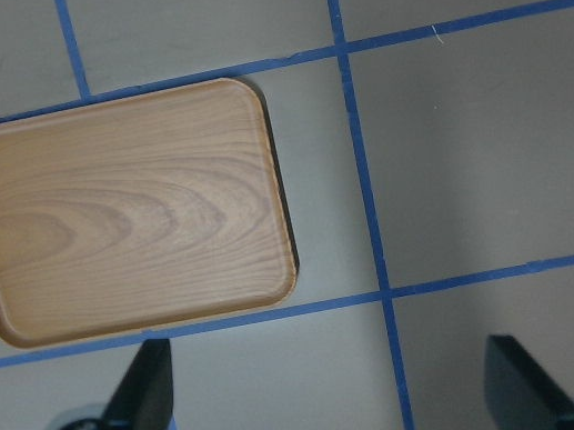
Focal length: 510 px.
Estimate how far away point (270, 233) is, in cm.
49.6
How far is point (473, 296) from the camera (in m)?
0.50
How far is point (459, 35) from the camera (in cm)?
46.5
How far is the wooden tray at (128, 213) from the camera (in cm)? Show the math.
Actual size ≈ 22.4 cm
Edge pixels: (98, 105), (143, 327)
Size in pixels = √((143 - 98)² + (327 - 105)²) = 227 px
Distance from the camera = focal length · actual size / size in pixels = 510 · 22.4 / 227 = 50.3 cm
